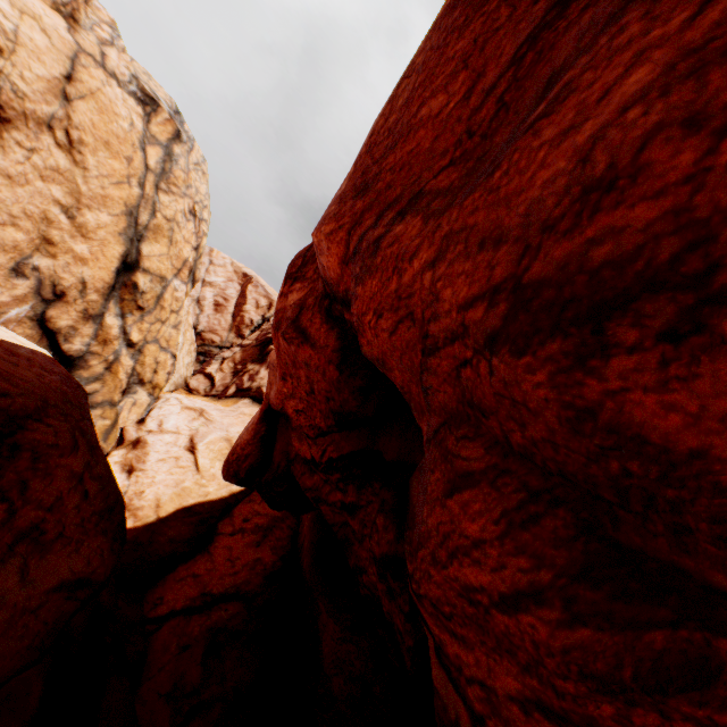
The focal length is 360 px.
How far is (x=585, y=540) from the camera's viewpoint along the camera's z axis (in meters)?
1.89

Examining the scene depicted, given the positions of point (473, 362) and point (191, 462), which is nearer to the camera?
point (473, 362)

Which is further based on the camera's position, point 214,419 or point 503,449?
point 214,419

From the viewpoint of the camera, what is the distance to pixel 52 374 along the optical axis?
396cm

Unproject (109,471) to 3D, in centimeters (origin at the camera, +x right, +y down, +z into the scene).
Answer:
(-288, 123, 412)

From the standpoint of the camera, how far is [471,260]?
2.22 metres

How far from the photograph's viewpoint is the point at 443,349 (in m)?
2.61

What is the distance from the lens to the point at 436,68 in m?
3.20

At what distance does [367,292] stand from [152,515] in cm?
1787

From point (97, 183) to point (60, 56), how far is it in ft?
13.3

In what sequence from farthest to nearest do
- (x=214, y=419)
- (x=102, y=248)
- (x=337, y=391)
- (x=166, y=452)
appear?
1. (x=214, y=419)
2. (x=166, y=452)
3. (x=102, y=248)
4. (x=337, y=391)

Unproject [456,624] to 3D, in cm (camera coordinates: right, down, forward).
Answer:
(66, 186, 259)

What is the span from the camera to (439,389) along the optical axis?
280 cm

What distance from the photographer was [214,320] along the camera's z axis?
3647 cm

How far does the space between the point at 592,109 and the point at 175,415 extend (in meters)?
21.9

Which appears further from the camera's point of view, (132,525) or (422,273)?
(132,525)

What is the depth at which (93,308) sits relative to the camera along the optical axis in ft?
52.5

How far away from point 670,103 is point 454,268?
120 cm

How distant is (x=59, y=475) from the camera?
3.69m

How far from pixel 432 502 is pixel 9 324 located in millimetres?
17116

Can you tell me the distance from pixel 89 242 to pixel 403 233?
17416 mm

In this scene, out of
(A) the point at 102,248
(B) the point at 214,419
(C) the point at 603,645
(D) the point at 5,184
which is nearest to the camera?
(C) the point at 603,645

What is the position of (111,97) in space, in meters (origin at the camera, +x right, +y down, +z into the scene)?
(-10.37, -10.98, 14.98)
